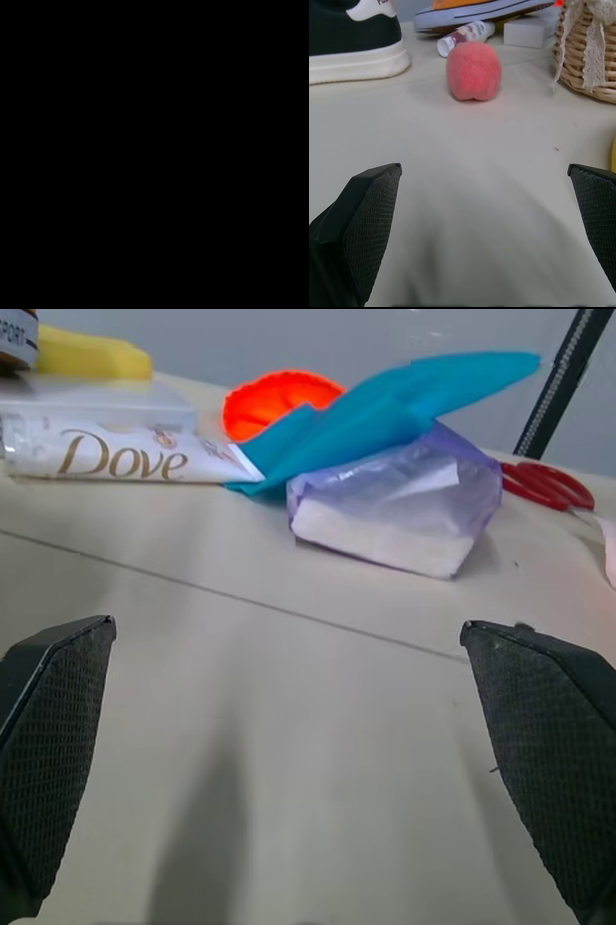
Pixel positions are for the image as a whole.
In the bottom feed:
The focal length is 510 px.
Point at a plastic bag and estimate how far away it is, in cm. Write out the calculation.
Position in the image: (399, 507)
Edge pixels: (330, 469), (489, 518)
Span in pixels = √((489 - 330)² + (518 - 469)²) = 166 px
Actual span ≈ 8.9 cm
Depth = focal length · actual span / span in pixels = 510 · 8.9 / 166 = 27.3 cm
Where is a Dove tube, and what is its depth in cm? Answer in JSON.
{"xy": [123, 455], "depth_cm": 30.0}
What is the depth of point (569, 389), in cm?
69.8
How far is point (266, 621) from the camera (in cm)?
21.2
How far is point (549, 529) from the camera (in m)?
0.363
